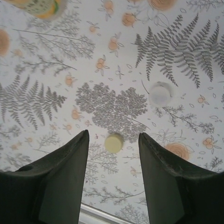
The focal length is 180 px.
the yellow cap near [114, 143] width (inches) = 1.3
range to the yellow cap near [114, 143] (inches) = 11.8
